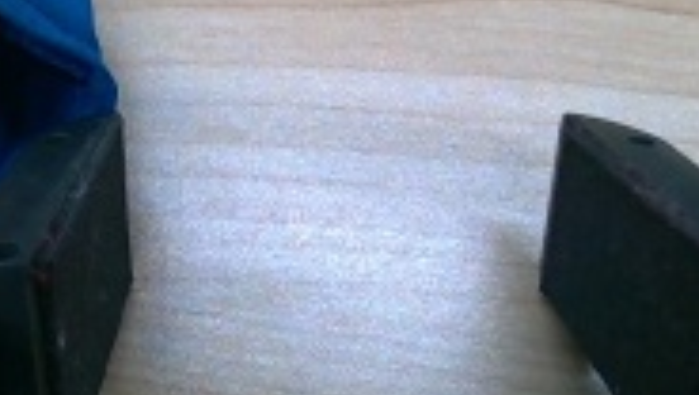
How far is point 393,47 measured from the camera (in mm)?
128

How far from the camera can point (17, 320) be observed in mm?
62

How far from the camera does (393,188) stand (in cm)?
11.8

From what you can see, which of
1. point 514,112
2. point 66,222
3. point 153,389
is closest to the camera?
point 66,222

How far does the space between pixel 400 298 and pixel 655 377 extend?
38mm

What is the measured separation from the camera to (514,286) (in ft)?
0.373

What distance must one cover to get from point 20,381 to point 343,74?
2.93 inches

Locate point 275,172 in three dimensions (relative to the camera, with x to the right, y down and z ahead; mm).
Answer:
(-11, -4, 117)

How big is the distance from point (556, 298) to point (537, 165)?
2.2 cm

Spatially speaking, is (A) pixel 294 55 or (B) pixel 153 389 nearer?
(B) pixel 153 389

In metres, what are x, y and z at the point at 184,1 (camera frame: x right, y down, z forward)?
(-0.026, -0.031, 0.128)

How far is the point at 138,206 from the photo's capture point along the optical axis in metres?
0.113

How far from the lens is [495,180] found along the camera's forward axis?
4.72 inches

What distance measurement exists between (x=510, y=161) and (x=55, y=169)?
67 millimetres

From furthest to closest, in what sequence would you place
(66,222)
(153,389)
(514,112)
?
1. (514,112)
2. (153,389)
3. (66,222)

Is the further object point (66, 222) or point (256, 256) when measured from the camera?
point (256, 256)

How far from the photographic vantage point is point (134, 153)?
4.58 inches

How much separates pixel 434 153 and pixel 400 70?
0.049 feet

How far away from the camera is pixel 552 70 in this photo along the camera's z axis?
5.05 inches

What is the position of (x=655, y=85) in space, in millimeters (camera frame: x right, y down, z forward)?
(46, -17, 128)

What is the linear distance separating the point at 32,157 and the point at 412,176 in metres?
0.056

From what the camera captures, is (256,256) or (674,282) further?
(256,256)

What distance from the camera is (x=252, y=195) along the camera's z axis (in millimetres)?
115
